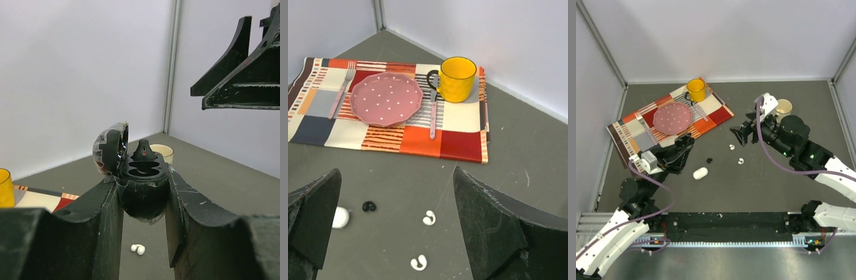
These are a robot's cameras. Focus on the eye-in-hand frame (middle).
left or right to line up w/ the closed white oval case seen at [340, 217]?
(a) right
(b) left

(b)

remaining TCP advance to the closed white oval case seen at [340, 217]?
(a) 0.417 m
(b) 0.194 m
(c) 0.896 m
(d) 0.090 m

(d)

